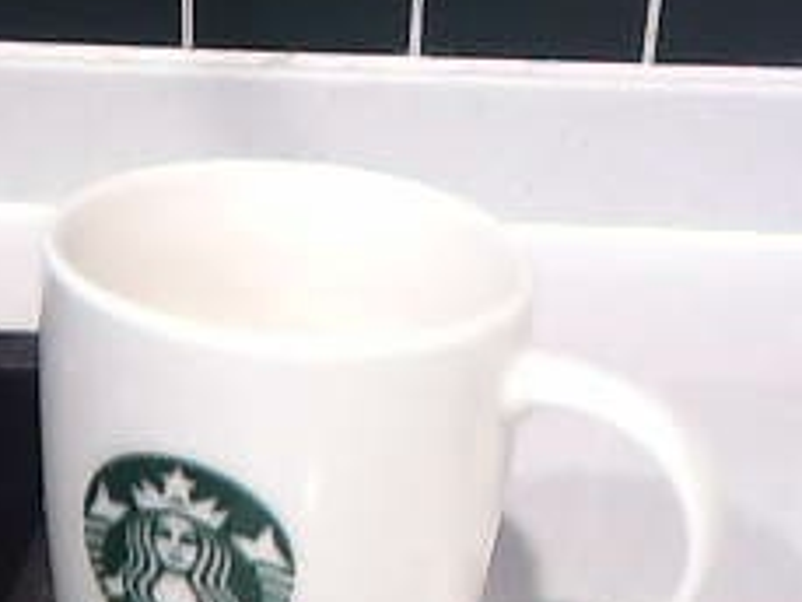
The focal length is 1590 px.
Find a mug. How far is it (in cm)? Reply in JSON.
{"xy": [288, 365], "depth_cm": 24.6}
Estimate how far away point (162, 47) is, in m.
0.542
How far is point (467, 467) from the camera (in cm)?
27.3
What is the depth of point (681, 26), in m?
0.523
